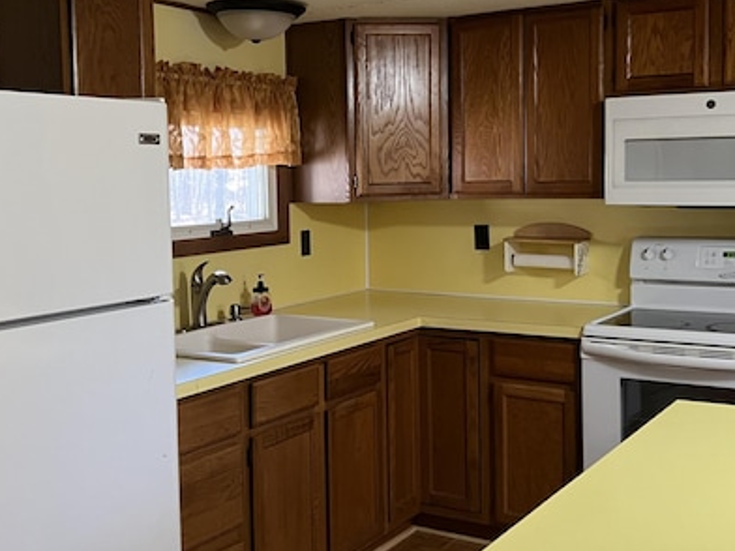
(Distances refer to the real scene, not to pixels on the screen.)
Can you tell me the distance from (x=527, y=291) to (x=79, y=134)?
2406mm

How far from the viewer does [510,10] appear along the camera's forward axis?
377cm

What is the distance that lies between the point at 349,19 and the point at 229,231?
95cm

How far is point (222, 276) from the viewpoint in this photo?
11.6 ft

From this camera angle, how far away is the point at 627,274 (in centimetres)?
397

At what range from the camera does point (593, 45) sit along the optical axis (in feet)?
11.9

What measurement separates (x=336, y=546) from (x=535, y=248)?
1455 millimetres

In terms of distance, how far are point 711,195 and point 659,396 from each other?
698mm

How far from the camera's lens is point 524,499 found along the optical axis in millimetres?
3699

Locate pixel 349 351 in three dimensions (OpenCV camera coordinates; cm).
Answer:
(-6, 26, 346)

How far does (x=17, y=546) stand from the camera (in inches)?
82.8

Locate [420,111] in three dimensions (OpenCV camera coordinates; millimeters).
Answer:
(211, -649, 3955)

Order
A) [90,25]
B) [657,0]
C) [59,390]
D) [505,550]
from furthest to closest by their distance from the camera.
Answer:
[657,0] → [90,25] → [59,390] → [505,550]

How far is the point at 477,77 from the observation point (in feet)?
12.8

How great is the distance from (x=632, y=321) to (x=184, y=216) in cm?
163

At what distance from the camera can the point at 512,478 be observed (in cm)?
371

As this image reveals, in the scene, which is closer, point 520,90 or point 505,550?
point 505,550

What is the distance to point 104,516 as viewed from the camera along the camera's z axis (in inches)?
91.0

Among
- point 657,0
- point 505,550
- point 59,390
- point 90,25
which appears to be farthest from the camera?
point 657,0

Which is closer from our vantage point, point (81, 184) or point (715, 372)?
point (81, 184)

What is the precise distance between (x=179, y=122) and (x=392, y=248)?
55.9 inches

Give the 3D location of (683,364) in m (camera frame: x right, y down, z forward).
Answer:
(1.01, 0.28, 3.26)

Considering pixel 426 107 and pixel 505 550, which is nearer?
pixel 505 550
